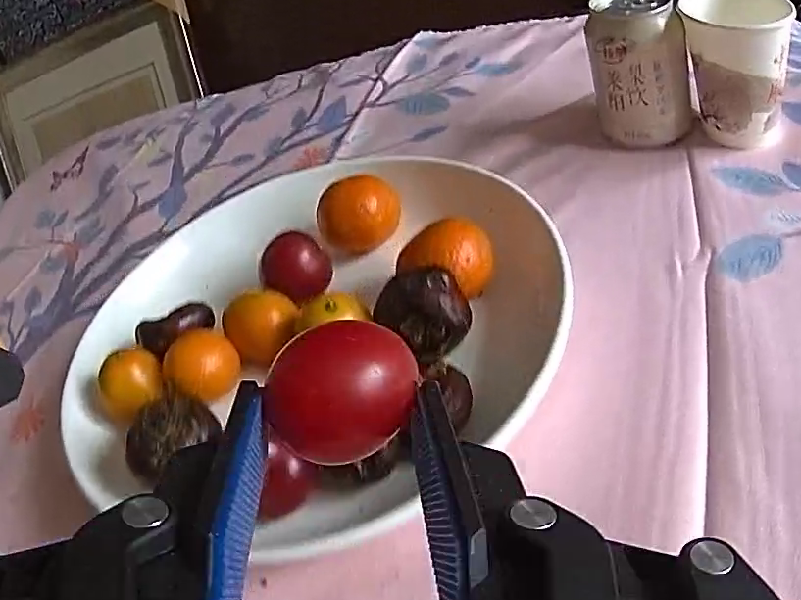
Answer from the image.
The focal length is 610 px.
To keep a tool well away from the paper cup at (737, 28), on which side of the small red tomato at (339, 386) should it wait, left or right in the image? Left.
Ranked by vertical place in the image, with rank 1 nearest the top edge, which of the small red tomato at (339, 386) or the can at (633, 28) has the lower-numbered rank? The can.
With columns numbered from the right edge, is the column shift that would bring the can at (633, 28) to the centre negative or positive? Positive.
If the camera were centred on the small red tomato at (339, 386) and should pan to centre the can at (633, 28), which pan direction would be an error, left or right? Left.
